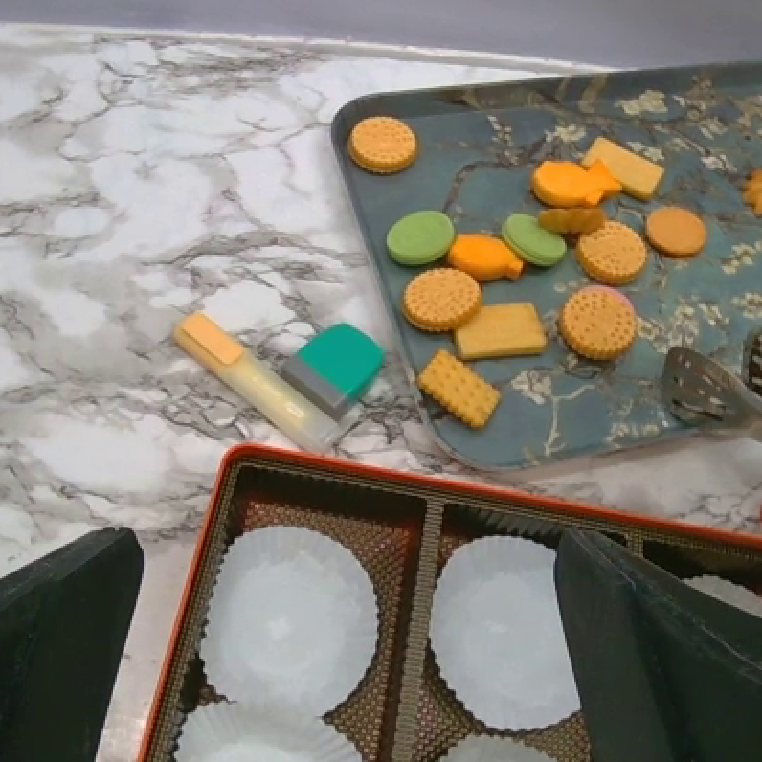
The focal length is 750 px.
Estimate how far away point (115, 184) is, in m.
0.505
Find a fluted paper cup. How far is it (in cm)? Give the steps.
Pixel: (290, 636)
Edges: (276, 703), (311, 530)
Size in the image = sqrt((311 - 276)^2 + (703 - 530)^2) = 177 px
True size ≈ 8.8 cm
Distance from the camera = focal length * true size / size in the image = 750 * 8.8 / 177 = 37.3 cm
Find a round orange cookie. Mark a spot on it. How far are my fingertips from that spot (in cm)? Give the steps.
Where the fingertips would meet: pixel (345, 549), depth ≈ 14.9 cm
Round orange cookie: pixel (443, 295), depth ≈ 46.4 cm
Ahead = object depth - fingertip depth = 46.4 - 14.9 = 31.5 cm
Right of the fingertips ≈ 4.6 cm
Down from the fingertips ≈ -11.6 cm
Straight-line distance = sqrt(ahead^2 + right^2 + down^2) = sqrt(31.5^2 + 4.6^2 + (-11.6)^2) = 33.9 cm
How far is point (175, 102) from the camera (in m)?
0.546
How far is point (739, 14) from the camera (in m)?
0.588
